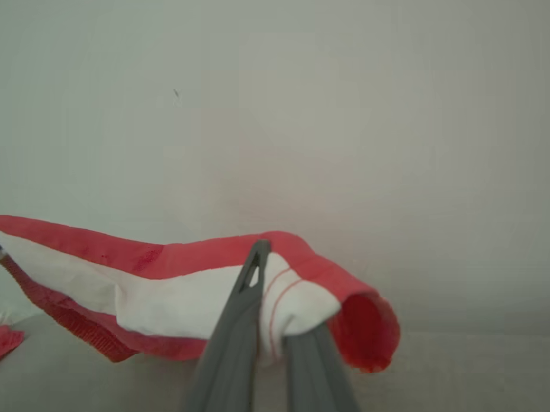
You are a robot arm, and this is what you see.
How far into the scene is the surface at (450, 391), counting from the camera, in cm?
17.9 centimeters.
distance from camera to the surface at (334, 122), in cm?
32.4 centimeters.
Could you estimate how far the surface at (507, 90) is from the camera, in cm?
25.3 centimeters.
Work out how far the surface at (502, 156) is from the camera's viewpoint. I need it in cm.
27.4 centimeters.
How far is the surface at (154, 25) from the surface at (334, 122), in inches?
9.5 inches.
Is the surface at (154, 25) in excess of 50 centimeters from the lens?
No.
